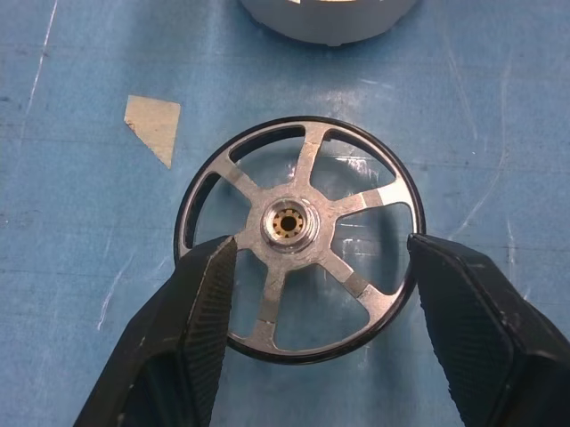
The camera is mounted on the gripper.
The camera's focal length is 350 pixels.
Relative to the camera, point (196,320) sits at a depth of 6.7 cm.
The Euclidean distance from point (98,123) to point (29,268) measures 6.7 cm.
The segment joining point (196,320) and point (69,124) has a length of 13.1 cm.
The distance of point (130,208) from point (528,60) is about 18.5 cm.
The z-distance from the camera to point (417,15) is 15.5 cm.
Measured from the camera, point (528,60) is 15.2 cm away.
